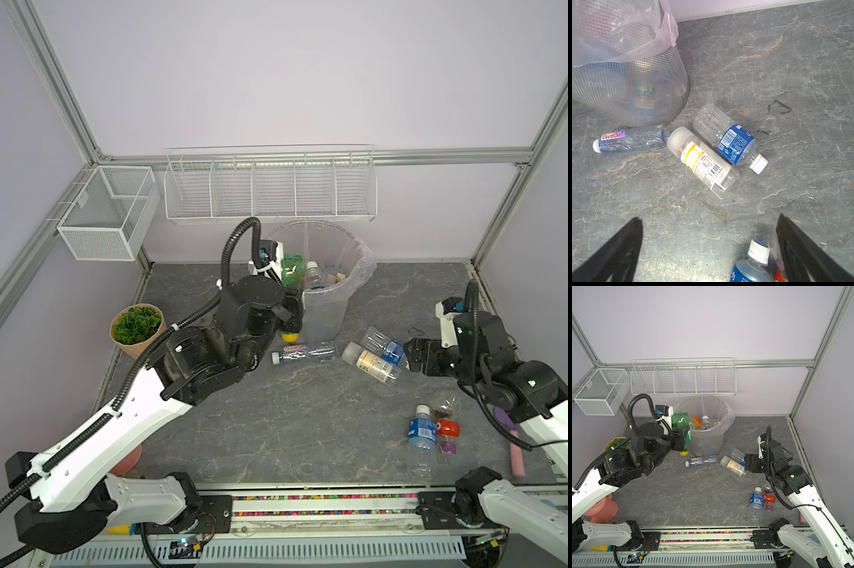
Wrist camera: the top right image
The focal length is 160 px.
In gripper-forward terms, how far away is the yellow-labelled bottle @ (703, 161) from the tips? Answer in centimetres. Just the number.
17.9
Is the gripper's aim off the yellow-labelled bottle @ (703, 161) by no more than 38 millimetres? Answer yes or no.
no
